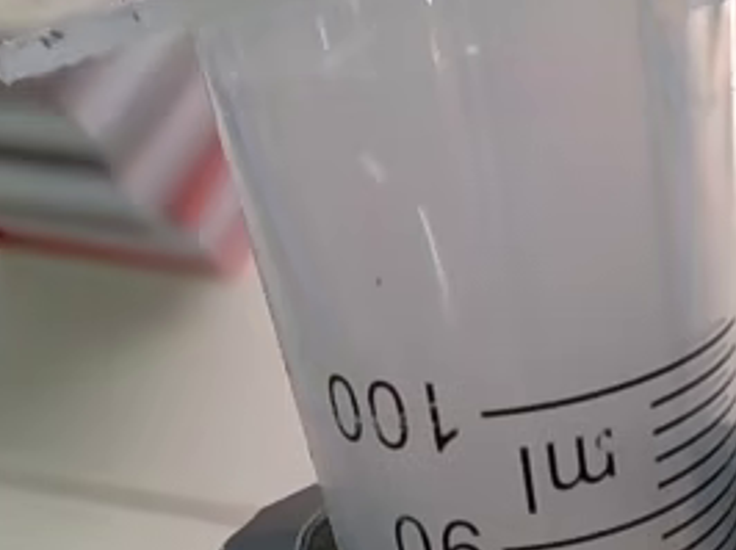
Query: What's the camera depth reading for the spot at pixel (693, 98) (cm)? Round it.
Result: 7
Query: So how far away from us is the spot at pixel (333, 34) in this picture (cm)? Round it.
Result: 7
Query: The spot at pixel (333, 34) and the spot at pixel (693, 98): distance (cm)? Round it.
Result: 2
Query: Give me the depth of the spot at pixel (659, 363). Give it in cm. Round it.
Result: 7
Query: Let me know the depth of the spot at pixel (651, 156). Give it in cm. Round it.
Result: 7
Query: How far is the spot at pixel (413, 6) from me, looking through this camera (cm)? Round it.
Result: 6
